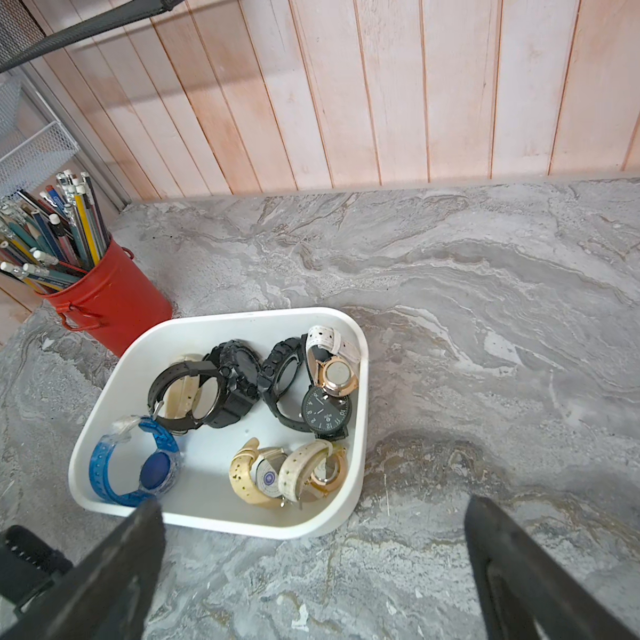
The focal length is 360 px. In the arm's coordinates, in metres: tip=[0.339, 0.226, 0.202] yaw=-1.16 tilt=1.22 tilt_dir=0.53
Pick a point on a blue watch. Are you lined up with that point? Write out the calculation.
Blue watch: pixel (160, 470)
Spot straight below the gripper: (413, 605)
Offset right in the picture ≈ -0.203 m
Offset up in the picture ≈ 0.092 m
Picture right, in the arm's axes = (cos(yaw), sin(yaw)) = (cos(-1.16), sin(-1.16)) = (0.399, -0.917)
Picture up, in the arm's axes = (-sin(yaw), cos(yaw)) = (0.917, 0.399)
Move = offset right × picture right + offset up × picture up = -0.203 × (0.399, -0.917) + 0.092 × (0.917, 0.399) = (0.003, 0.223) m
Goal = tip + move = (0.339, 0.226) + (0.003, 0.223) = (0.342, 0.449) m
Distance to move = √(0.003² + 0.223²) = 0.223 m
Lined up (within 0.02 m)? 0.223 ≥ 0.02, so no
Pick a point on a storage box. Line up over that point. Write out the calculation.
Storage box: pixel (202, 503)
Spot straight below the gripper: (413, 605)
Offset right in the picture ≈ -0.165 m
Offset up in the picture ≈ 0.067 m
Picture right, in the arm's axes = (cos(yaw), sin(yaw)) = (cos(-1.16), sin(-1.16)) = (0.399, -0.917)
Picture up, in the arm's axes = (-sin(yaw), cos(yaw)) = (0.917, 0.399)
Move = offset right × picture right + offset up × picture up = -0.165 × (0.399, -0.917) + 0.067 × (0.917, 0.399) = (-0.004, 0.178) m
Goal = tip + move = (0.339, 0.226) + (-0.004, 0.178) = (0.335, 0.404) m
Distance to move = √((-0.004)² + 0.178²) = 0.178 m
Already lined up (within 0.02 m)? 0.178 ≥ 0.02, so no
